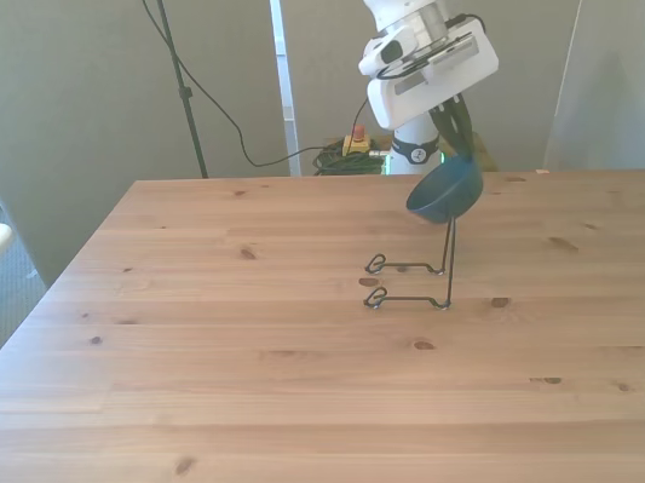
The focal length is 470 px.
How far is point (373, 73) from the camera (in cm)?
63.6
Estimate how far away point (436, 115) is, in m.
0.678
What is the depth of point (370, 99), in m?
0.662
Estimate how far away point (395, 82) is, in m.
0.645
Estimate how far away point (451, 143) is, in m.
0.703
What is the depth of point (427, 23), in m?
0.619
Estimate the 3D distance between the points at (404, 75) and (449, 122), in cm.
9.7
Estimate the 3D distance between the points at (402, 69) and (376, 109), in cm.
6.3
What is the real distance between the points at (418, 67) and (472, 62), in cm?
8.6
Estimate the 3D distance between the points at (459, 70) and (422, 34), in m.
0.083
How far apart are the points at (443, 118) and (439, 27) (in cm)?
12.2
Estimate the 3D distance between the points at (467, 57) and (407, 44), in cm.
10.5
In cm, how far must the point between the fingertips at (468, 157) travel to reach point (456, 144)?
3.3
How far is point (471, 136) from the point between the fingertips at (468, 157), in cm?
3.4
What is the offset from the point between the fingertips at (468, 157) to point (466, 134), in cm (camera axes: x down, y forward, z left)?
-3.2, -1.8, 0.8
